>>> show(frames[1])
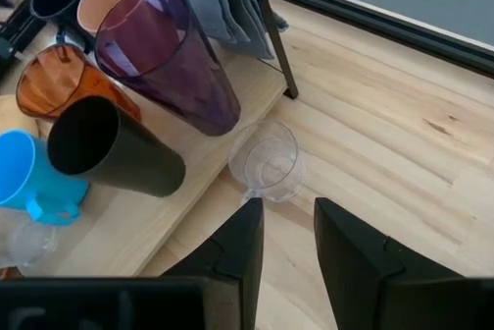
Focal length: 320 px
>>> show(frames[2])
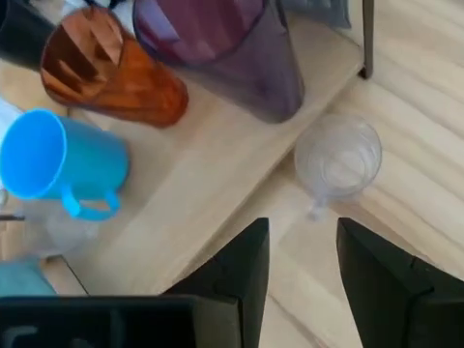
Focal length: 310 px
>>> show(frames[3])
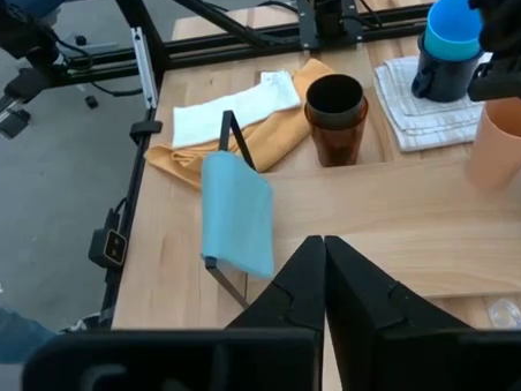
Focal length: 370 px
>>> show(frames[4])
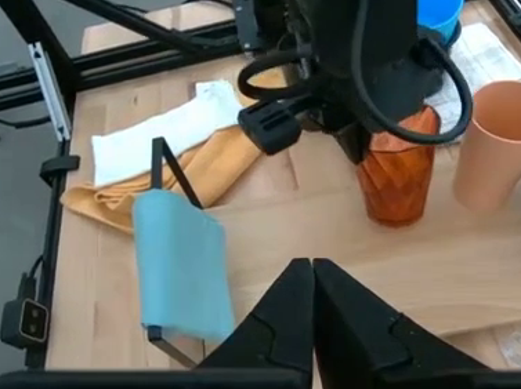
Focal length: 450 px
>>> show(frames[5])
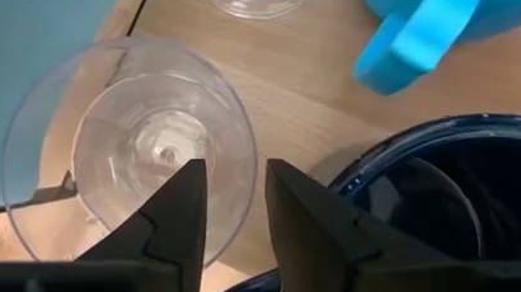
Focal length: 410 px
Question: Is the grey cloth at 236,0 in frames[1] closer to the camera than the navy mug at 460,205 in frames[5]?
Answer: No

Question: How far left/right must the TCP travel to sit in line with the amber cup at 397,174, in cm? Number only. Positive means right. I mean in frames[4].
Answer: 10.4

